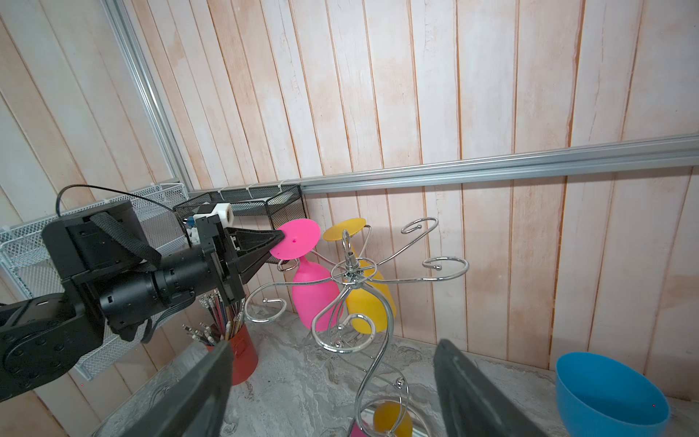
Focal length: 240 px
### If the bowl at (610, 401) were slid sideways to the farther side edge of the photo, which edge would it reach, right or left?
left

### Would the bowl at (610, 401) be right of centre in a horizontally flipped copy of this image?
no

